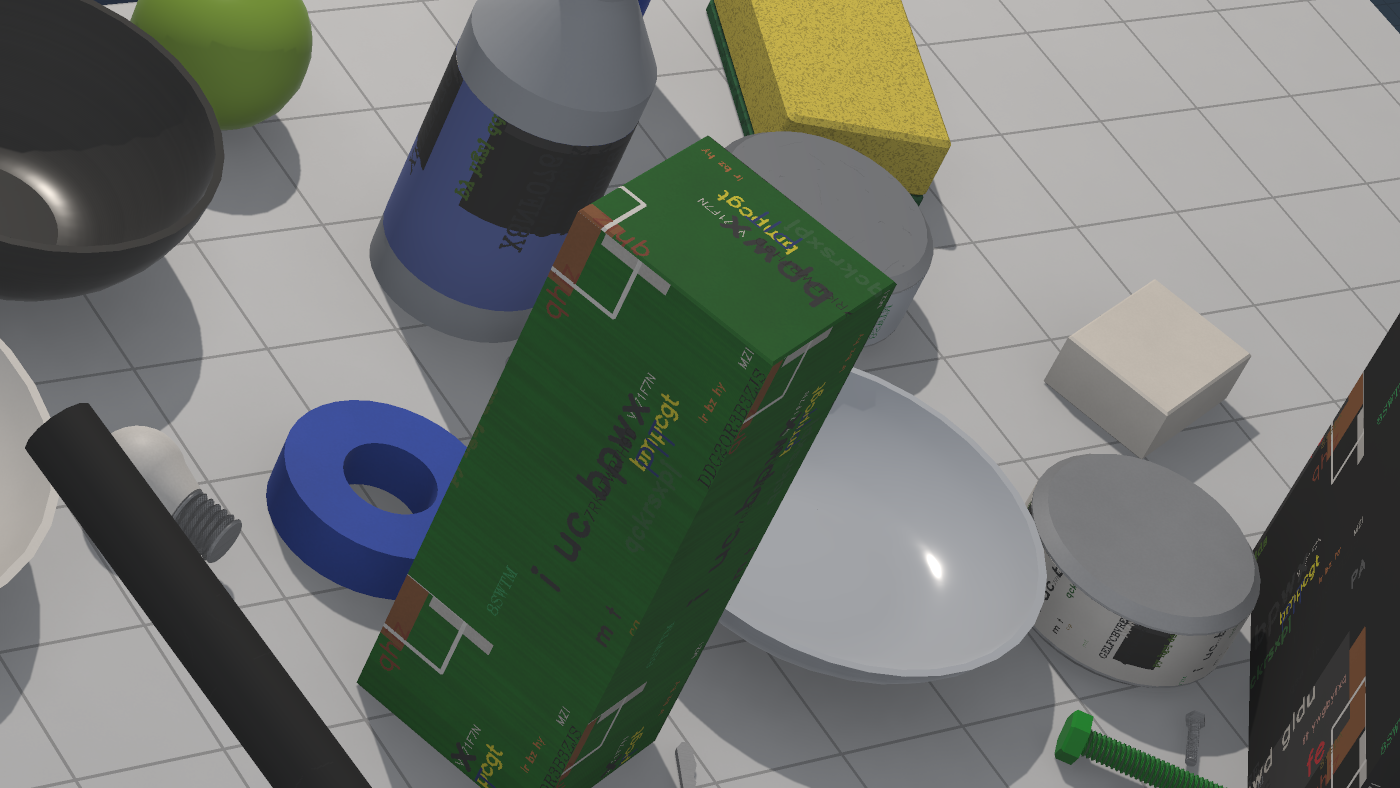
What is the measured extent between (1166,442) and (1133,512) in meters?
0.101

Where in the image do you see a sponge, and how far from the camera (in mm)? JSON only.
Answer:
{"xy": [834, 79], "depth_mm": 1819}

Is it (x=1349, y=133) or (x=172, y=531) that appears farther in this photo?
(x=1349, y=133)

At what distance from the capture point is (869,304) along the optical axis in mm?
1441

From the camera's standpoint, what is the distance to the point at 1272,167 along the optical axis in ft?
6.388

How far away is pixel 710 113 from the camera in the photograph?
1.834 meters

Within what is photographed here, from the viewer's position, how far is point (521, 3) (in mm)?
1624

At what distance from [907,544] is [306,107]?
0.266 metres

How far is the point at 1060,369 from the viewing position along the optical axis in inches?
70.13

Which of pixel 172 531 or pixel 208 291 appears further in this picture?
pixel 208 291

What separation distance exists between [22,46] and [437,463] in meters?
0.207

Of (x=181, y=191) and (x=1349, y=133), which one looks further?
(x=1349, y=133)

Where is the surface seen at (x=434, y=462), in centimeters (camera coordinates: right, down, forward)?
(-8.6, 2.2, 160.2)

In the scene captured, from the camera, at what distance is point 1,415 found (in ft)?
5.029

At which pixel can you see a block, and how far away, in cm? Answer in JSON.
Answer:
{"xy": [1147, 368], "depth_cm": 177.7}

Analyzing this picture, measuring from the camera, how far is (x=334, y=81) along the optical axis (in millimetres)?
1763

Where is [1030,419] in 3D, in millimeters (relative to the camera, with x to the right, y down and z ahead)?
(118, 9, 1769)

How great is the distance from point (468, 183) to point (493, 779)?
226 millimetres

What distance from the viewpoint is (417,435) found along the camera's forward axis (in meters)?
1.609
